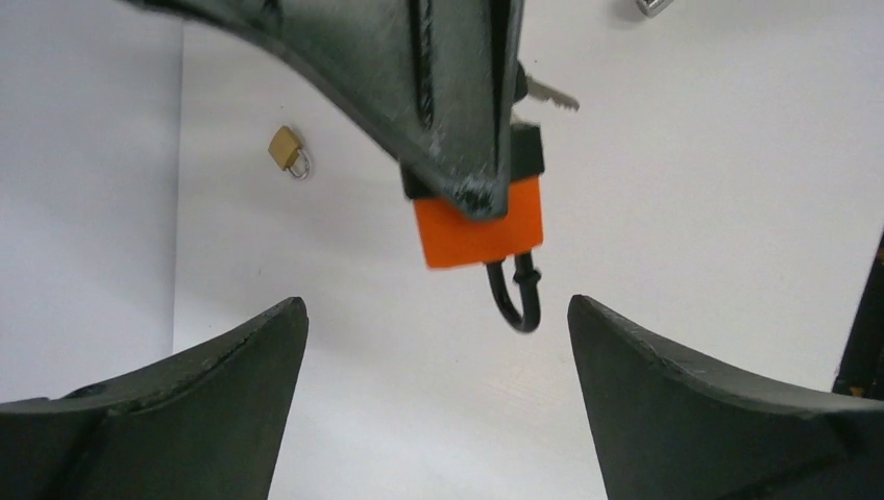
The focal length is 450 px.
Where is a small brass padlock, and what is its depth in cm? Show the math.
Pixel: (287, 151)
Endpoints: (276, 135), (307, 176)
Apparent size = sqrt((307 - 276)^2 + (176 - 135)^2) = 51 px
Real size: about 5.7 cm
Distance from the camera = focal length * real size / apparent size = 450 * 5.7 / 51 = 50.3 cm
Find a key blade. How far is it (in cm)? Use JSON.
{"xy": [541, 91], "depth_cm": 34.3}
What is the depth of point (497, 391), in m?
0.385
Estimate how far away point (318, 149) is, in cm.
46.5
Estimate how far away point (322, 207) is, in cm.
46.8
